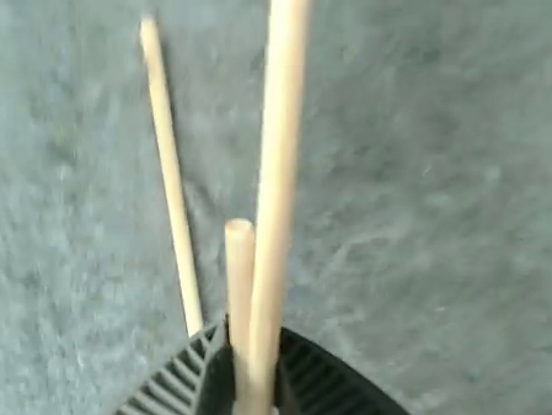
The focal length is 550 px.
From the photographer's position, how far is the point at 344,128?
19.8 centimetres

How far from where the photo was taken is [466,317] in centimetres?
20.2

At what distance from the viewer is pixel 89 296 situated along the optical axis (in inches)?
8.09

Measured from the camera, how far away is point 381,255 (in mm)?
202

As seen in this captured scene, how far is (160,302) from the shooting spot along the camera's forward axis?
20.5 centimetres

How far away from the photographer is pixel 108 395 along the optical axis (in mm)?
208

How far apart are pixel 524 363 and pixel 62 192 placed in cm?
18.1

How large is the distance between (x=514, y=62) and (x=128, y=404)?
168 mm

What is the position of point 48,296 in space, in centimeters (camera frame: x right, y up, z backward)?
(-8.4, -3.3, -20.6)

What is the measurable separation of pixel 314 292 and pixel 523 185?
8.4cm

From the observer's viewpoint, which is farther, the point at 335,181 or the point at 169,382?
the point at 335,181

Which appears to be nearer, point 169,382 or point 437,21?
point 169,382

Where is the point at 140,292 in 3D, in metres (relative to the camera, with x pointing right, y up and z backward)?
(-0.050, -0.031, -0.205)

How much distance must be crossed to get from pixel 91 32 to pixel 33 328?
0.11m

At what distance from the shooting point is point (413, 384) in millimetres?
204

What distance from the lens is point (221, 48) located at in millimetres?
197

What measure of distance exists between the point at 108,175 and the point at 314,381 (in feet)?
0.41

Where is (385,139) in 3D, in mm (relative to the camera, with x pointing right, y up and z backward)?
(39, 24, -198)

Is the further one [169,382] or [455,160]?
[455,160]

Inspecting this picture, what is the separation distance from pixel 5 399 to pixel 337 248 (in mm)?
139

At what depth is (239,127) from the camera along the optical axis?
199mm
